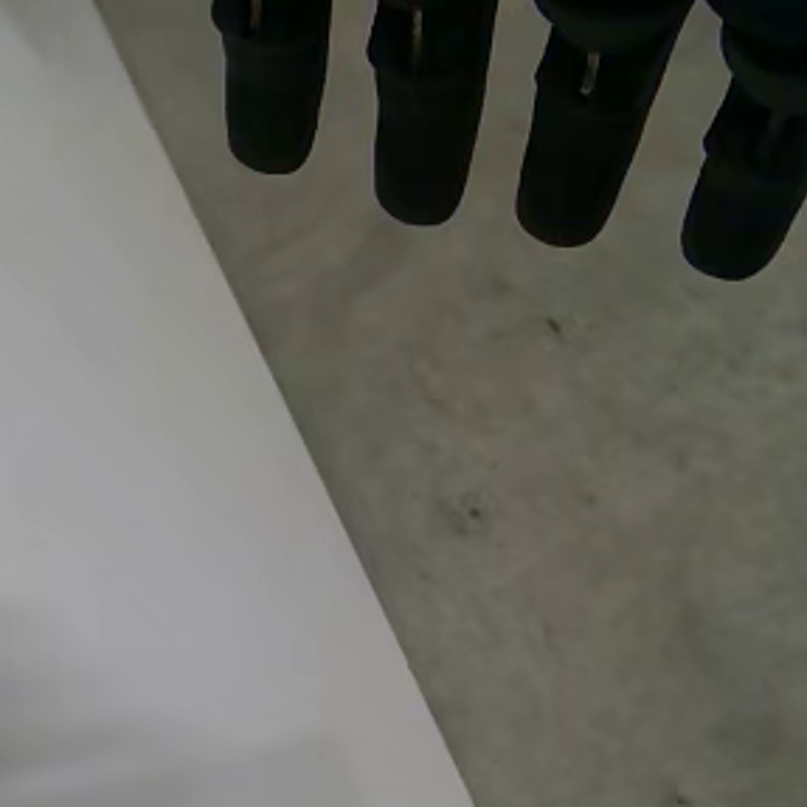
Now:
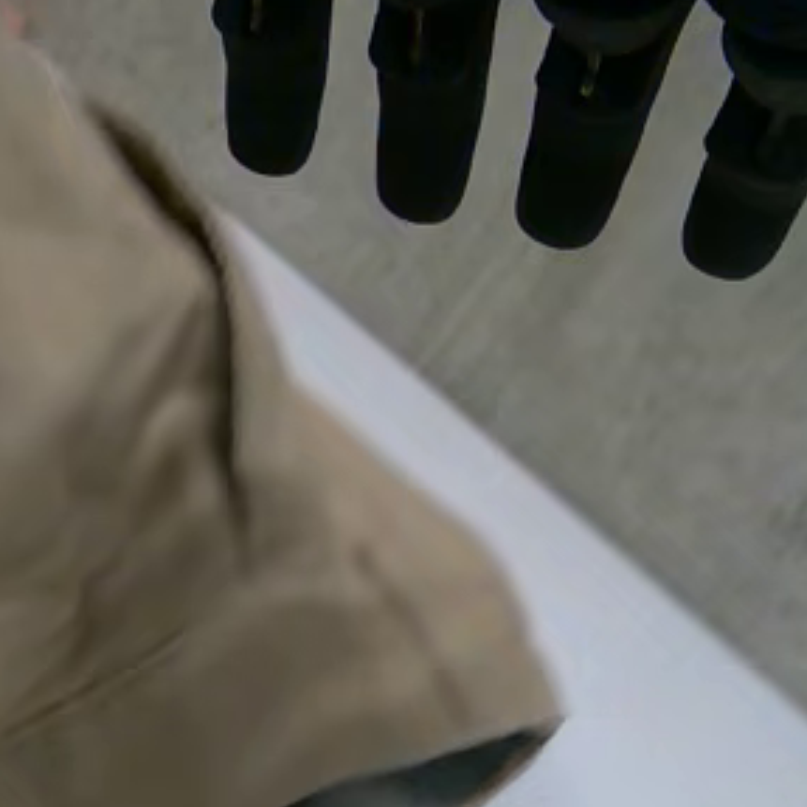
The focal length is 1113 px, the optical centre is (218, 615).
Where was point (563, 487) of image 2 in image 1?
[305, 425]
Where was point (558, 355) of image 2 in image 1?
[340, 321]
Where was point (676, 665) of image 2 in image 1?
[321, 570]
